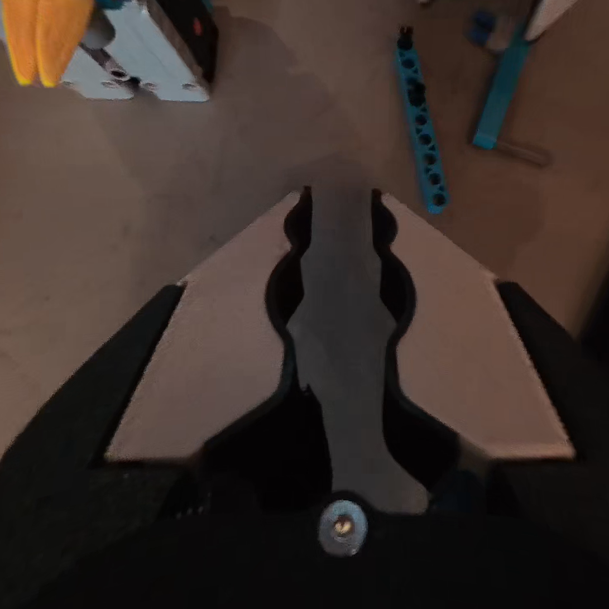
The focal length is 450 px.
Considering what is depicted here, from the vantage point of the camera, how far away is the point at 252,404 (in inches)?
2.91

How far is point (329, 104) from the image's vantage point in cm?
17.2

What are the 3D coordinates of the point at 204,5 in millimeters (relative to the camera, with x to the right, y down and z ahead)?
(-38, -118, 164)

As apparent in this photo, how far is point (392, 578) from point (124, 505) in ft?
0.113

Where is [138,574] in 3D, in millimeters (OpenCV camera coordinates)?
(-17, 27, 55)

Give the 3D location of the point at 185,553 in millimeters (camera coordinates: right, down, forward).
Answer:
(-12, 26, 56)

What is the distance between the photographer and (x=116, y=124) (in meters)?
0.185

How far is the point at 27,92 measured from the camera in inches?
7.53

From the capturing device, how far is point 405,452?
8.0cm

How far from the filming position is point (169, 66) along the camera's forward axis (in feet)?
0.502

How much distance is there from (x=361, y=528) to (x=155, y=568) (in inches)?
0.90

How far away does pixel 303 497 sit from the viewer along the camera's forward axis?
0.557 ft

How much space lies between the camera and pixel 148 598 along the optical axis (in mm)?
53

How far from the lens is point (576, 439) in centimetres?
6.5
